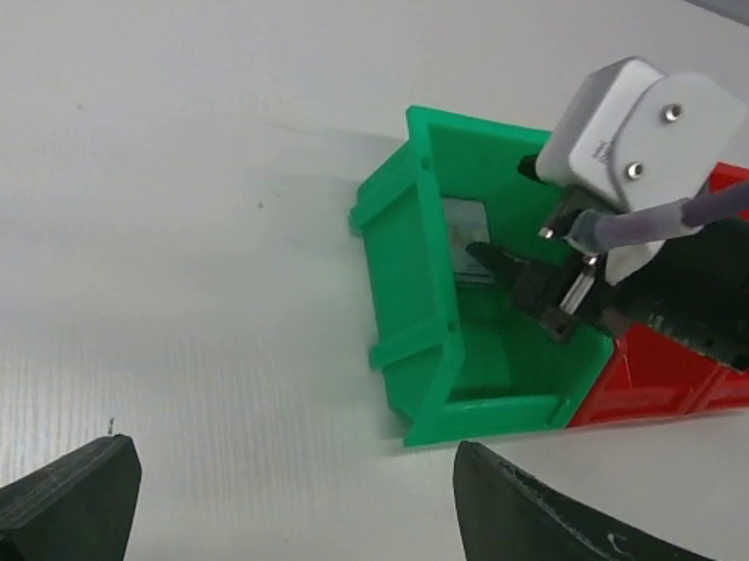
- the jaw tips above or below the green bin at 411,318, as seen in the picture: below
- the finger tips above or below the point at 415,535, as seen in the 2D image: above
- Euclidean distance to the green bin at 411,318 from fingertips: 20.8 cm
